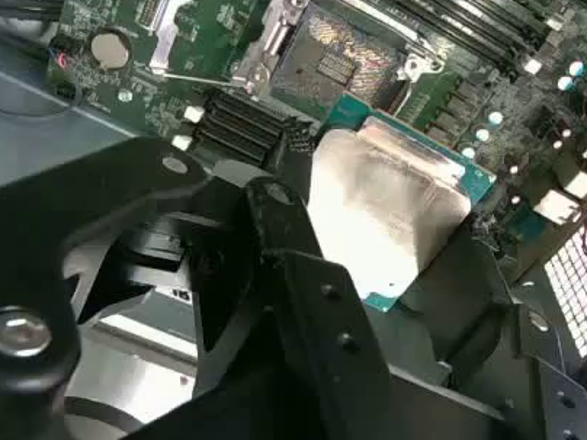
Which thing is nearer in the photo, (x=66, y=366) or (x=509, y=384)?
(x=66, y=366)

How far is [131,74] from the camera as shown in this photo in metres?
0.335

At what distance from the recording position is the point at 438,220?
5.69 inches

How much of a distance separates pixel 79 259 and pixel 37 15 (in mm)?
297

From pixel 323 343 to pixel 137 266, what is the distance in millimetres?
43

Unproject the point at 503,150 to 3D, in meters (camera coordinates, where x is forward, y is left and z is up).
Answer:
(0.338, -0.126, 0.042)

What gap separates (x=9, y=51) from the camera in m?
0.349

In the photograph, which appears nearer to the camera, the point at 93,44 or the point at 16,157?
the point at 16,157

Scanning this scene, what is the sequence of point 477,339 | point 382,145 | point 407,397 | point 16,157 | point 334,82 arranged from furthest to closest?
point 334,82 > point 16,157 > point 382,145 > point 477,339 > point 407,397

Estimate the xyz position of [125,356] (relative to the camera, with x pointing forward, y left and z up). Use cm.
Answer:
(41.9, 11.9, -9.8)

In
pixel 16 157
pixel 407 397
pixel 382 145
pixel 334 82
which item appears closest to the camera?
pixel 407 397

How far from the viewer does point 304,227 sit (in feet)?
0.337

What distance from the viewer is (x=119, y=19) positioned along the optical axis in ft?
1.043

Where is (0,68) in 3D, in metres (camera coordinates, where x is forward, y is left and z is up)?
(0.338, 0.164, 0.085)

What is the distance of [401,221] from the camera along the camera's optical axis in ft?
0.473

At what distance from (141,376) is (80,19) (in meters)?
0.241

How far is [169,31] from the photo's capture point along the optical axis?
27.2 centimetres

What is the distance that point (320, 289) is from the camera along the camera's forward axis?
3.38 inches

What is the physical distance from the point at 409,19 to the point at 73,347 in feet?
0.913

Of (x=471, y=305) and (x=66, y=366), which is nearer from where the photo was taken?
(x=66, y=366)

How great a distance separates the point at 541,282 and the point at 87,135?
275 millimetres

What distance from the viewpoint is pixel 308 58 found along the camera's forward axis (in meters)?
0.315

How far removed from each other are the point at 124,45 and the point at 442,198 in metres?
0.236
